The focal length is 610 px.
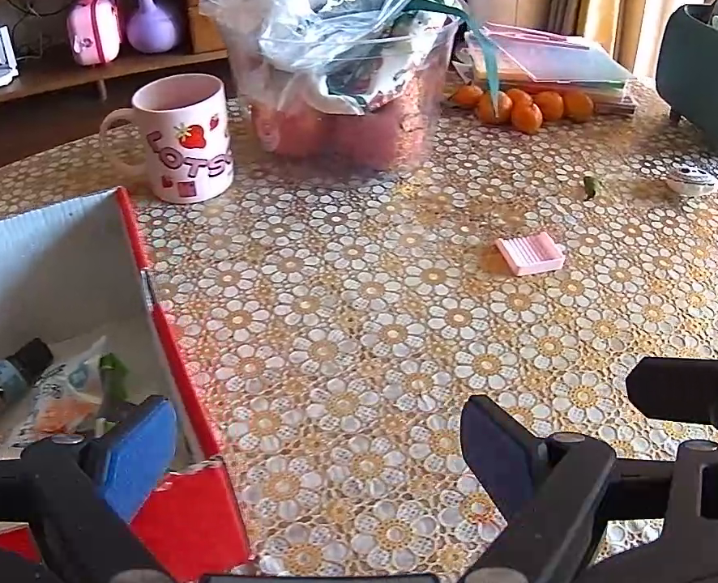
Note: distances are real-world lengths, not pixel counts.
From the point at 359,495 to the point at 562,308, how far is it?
0.203 meters

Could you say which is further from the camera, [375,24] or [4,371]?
[375,24]

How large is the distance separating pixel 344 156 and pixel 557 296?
0.228 m

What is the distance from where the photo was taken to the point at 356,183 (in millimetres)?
534

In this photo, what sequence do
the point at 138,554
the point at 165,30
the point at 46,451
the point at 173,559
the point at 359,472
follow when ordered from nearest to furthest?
the point at 138,554, the point at 46,451, the point at 173,559, the point at 359,472, the point at 165,30

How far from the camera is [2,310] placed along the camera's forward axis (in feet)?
1.144

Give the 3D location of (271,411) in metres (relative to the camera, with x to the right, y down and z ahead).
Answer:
(-0.051, 0.072, 0.354)

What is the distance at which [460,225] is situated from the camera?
491 mm

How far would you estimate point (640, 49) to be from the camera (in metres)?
1.613

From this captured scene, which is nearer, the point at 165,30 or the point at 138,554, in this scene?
the point at 138,554

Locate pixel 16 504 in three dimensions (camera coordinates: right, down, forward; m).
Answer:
(-0.051, 0.033, 0.077)

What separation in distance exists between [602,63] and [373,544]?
611mm

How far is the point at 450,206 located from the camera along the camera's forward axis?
509 mm

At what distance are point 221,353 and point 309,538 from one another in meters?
0.142

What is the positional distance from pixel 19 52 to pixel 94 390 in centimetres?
181.9

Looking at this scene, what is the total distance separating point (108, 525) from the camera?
7.3cm

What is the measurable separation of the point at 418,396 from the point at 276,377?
3.47 inches

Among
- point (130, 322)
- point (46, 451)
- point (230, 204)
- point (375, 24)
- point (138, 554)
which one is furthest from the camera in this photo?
point (230, 204)

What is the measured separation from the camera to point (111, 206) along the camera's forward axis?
34.3cm

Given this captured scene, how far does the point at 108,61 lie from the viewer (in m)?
1.555

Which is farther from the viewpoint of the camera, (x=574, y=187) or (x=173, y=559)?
(x=574, y=187)

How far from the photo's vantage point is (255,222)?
492mm

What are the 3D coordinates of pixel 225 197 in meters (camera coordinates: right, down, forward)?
(-0.116, -0.082, 0.520)
